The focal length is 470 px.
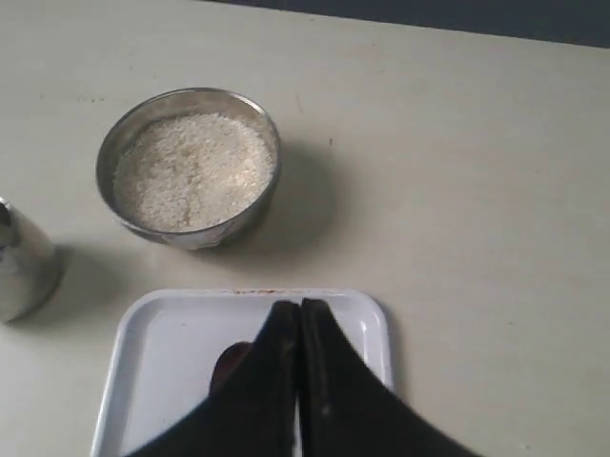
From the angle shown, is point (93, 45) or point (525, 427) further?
point (93, 45)

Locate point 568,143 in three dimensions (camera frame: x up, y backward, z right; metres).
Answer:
(0.061, -0.443, 0.247)

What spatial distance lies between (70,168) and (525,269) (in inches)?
15.89

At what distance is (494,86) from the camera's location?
482 millimetres

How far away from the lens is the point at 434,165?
432 millimetres

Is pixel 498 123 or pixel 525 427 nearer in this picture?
pixel 525 427

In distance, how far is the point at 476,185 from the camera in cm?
41.9

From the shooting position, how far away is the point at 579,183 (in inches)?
16.52

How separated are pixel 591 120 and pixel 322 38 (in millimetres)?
284

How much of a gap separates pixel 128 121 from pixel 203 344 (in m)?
0.186

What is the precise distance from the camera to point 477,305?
0.362m

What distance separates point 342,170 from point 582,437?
0.872ft

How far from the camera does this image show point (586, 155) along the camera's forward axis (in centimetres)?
43.5

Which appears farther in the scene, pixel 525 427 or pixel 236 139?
pixel 236 139

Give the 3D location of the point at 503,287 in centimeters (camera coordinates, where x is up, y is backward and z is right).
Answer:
(-6.1, -37.0, 15.6)

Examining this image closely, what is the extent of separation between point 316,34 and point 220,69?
0.381 ft

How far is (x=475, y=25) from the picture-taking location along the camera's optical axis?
53.4 centimetres

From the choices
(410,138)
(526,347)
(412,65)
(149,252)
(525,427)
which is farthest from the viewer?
(412,65)

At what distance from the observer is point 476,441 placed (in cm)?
31.3

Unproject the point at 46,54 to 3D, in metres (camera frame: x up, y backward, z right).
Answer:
(0.167, -0.514, -0.279)

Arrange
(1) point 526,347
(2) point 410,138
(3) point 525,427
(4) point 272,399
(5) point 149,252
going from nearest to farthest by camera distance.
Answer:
1. (4) point 272,399
2. (3) point 525,427
3. (1) point 526,347
4. (5) point 149,252
5. (2) point 410,138

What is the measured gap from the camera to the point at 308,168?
0.431m

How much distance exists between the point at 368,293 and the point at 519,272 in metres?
0.122
